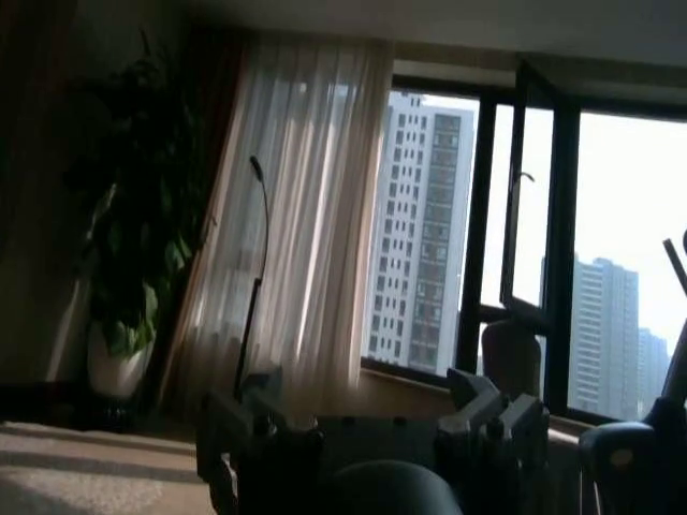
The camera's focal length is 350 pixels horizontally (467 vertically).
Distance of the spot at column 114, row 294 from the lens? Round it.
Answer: About 1.8m.
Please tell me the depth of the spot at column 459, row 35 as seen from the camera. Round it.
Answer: About 2.4m.
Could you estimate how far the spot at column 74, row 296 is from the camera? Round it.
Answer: About 2.1m.
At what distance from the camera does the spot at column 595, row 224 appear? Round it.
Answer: About 2.5m.
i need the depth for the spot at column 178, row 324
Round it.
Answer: About 2.4m.
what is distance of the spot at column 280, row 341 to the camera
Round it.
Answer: About 2.4m.
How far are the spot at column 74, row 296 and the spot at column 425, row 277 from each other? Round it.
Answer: About 2.3m.
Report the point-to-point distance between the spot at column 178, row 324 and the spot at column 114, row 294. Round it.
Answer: About 0.7m.
